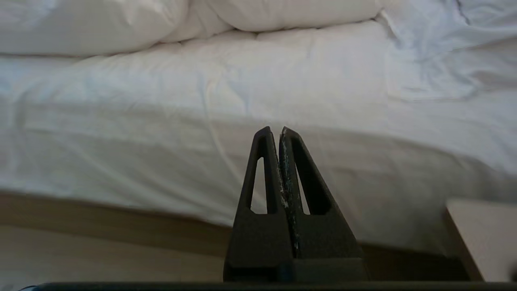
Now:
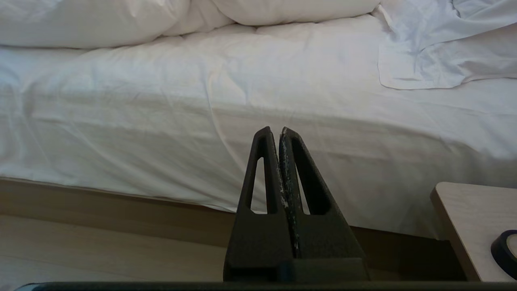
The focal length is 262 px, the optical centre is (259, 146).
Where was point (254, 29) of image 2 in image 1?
[255, 35]
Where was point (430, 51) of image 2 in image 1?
[438, 60]
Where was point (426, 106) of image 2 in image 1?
[435, 118]
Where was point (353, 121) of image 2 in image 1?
[358, 134]
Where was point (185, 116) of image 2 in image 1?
[182, 127]
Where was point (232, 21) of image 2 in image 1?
[231, 27]
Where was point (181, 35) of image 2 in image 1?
[179, 42]
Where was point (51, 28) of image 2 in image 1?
[44, 36]
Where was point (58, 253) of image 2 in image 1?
[53, 264]
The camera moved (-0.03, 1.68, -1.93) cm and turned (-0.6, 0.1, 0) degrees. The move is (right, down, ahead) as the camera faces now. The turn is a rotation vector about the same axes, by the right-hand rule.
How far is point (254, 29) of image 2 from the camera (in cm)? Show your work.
In image 1: (255, 35)
Lens distortion: small
Without the rotation = (255, 35) rotated by (0.6, -0.1, 0) degrees = (255, 32)
Parallax in y = 32 - 29 = 3 px, too small to triangulate
Depth ≈ 68.3 cm
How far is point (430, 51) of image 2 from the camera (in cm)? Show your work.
In image 1: (438, 60)
Lens distortion: small
Without the rotation = (438, 60) rotated by (0.6, -0.1, 0) degrees = (438, 57)
Parallax in x = 438 - 430 = 8 px, too small to triangulate
Depth ≈ 44.4 cm
